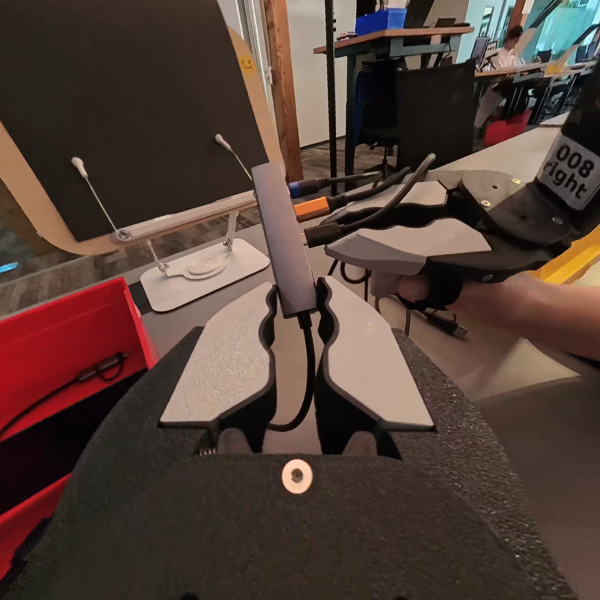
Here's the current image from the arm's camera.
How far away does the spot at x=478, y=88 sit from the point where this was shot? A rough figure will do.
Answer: 135 inches
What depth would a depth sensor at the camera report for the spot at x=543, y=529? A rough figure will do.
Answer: 7 inches
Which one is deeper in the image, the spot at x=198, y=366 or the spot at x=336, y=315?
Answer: the spot at x=336, y=315
